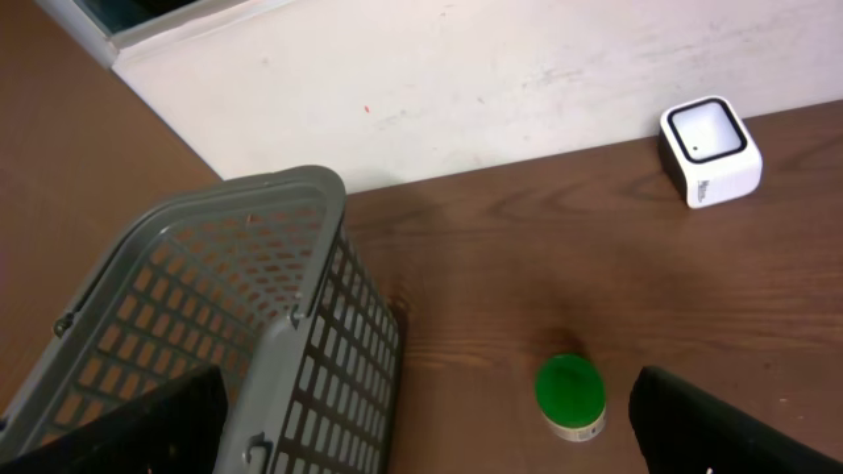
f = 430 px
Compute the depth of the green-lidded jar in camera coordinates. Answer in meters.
0.416
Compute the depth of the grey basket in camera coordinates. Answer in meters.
0.578
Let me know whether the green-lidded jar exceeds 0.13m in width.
No
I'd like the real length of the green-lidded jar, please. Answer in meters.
0.088
